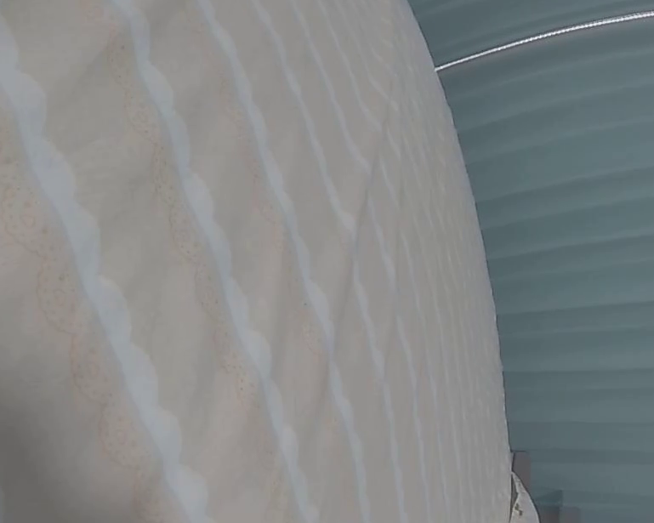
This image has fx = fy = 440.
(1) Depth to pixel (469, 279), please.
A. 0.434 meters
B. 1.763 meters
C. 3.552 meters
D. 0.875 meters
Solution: D
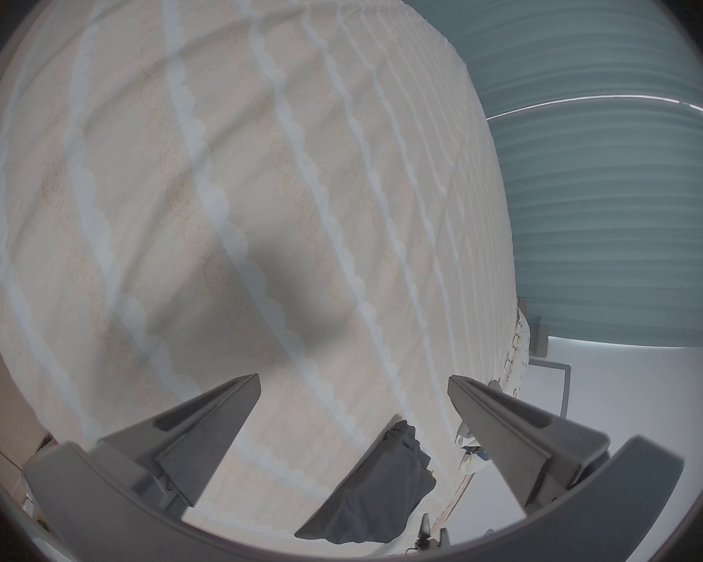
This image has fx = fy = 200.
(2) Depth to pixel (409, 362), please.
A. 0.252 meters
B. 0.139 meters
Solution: A
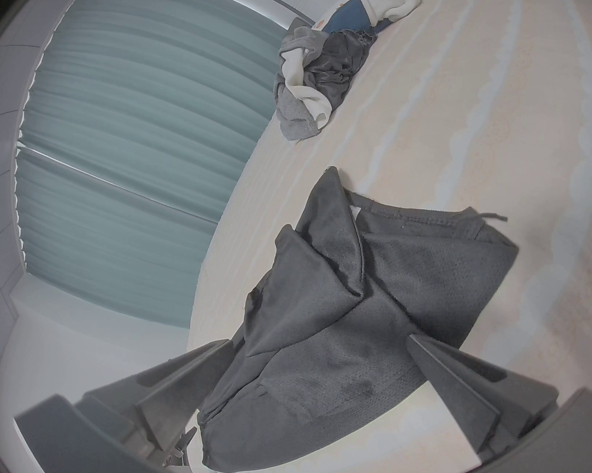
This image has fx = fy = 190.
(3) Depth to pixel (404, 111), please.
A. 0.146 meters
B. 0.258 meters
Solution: A
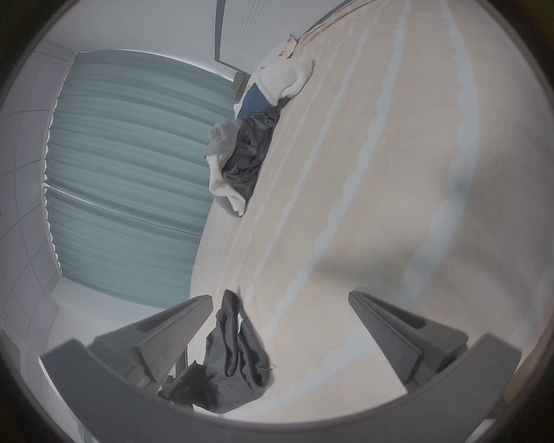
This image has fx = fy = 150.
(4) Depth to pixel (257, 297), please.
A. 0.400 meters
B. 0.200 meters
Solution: B
